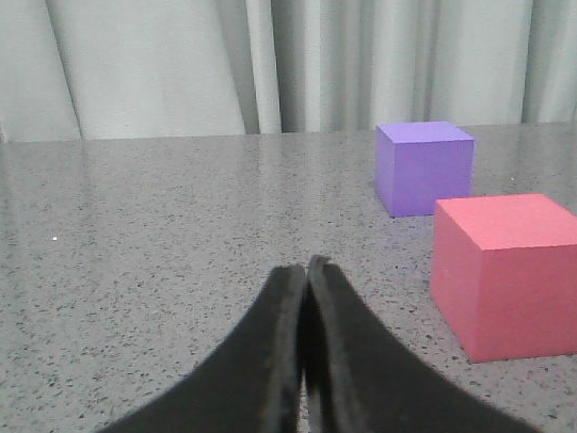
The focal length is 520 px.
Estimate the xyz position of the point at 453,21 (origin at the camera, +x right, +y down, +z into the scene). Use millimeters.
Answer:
(203, -239, 624)

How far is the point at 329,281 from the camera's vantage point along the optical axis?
0.361 ft

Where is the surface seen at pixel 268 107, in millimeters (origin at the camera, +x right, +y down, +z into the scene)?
(-25, -137, 646)

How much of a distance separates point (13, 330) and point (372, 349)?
0.263m

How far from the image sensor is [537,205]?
26.7 cm

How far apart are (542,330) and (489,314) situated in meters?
0.028

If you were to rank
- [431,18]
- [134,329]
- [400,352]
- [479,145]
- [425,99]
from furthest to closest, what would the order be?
[425,99] > [431,18] > [479,145] > [134,329] > [400,352]

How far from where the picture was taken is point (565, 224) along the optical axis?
24.5 cm

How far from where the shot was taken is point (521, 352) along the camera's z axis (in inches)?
9.78

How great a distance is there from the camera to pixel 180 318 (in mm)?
291

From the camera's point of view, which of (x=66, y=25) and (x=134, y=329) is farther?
(x=66, y=25)

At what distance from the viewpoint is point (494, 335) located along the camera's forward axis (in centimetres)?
24.4

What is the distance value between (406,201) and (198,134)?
0.335 metres

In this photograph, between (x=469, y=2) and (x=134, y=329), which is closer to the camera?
(x=134, y=329)

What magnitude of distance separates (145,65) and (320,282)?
571 mm

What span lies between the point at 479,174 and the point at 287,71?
28.5cm

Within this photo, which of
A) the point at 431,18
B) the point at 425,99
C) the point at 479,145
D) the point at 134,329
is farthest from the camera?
the point at 425,99

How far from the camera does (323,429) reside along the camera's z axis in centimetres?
8.3

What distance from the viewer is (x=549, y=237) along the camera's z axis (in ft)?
0.767

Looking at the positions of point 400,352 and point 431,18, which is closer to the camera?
point 400,352

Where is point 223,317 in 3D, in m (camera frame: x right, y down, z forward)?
(-0.035, 0.054, 0.291)

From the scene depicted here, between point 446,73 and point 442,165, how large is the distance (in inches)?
12.36

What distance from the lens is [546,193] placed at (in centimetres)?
43.9
